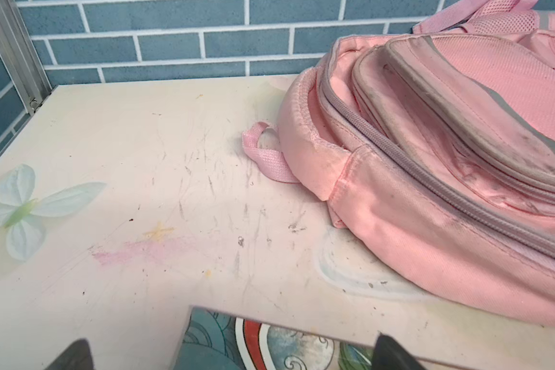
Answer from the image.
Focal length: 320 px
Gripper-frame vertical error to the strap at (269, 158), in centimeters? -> Go 4.4 centimeters down.
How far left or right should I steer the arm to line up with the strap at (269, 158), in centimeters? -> Probably 4.0 centimeters to the right.
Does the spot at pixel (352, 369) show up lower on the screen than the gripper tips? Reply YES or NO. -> YES.
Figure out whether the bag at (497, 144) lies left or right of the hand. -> Right, that's it.
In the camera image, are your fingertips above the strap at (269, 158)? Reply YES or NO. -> NO.
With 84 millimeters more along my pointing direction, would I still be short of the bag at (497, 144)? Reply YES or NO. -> YES.
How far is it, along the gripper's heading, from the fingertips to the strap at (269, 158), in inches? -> Something like 8.2 inches.
